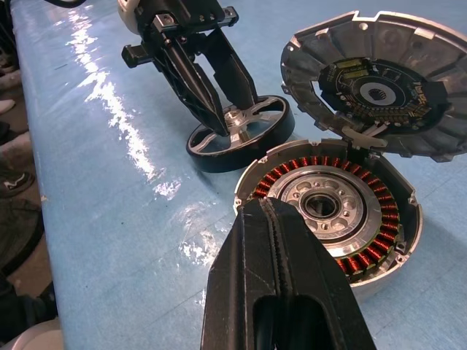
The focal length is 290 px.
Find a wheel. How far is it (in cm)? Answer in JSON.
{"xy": [220, 152], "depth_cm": 19.8}
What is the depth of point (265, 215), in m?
0.083
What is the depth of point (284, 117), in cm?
20.7
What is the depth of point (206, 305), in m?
0.061
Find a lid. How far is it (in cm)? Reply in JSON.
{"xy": [380, 80], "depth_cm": 12.4}
